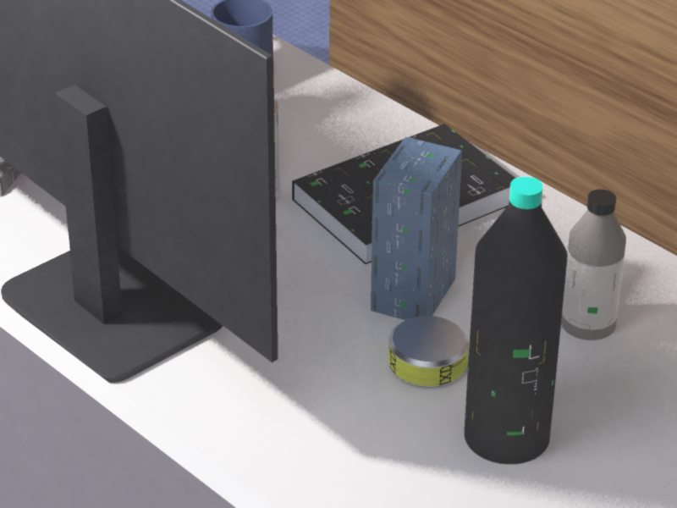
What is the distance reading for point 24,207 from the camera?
2291mm

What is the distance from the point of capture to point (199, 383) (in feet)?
6.681

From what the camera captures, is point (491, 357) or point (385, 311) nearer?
point (491, 357)

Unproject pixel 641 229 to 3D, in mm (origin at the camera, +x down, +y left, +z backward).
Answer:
(-32, -397, -2527)

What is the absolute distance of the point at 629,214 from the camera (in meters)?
2.532

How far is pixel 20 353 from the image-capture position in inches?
63.00

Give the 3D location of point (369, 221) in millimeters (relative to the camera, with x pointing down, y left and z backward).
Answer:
(-38, -36, -2224)

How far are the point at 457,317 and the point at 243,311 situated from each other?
12.44 inches

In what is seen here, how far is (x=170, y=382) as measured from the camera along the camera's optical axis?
6.687ft

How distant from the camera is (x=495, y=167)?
2314mm

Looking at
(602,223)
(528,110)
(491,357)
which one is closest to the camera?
(491,357)

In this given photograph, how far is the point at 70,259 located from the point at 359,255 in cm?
33.6

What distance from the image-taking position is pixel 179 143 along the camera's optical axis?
187.1cm

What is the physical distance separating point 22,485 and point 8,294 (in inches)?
18.28

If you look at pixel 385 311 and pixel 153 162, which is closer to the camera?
pixel 153 162

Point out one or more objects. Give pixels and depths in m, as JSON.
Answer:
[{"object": "monitor", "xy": [143, 177], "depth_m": 1.954}, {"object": "can", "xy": [428, 351], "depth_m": 2.027}]

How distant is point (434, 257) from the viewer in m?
2.080

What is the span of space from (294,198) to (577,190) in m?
0.468
